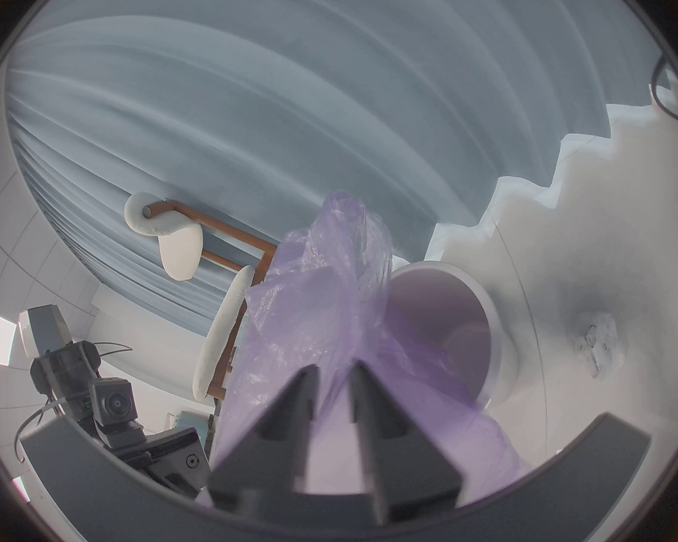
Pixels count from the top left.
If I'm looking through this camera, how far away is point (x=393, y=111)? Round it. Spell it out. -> twenty-six centimetres
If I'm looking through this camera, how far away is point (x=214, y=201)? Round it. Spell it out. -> forty-four centimetres
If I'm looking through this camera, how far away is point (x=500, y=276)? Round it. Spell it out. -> thirty-five centimetres
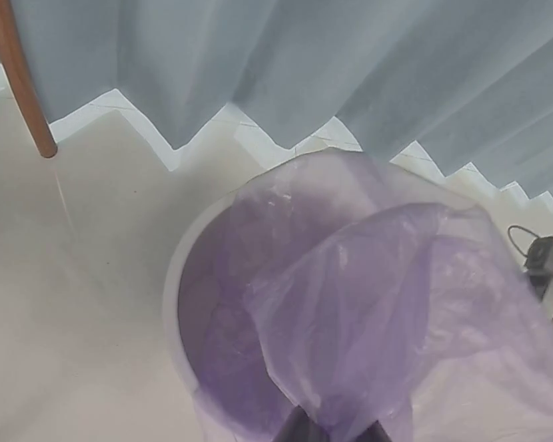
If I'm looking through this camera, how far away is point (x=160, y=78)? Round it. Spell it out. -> forty-five centimetres
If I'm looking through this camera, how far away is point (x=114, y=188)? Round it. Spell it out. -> fifty centimetres
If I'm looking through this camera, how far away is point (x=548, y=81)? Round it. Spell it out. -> forty-six centimetres
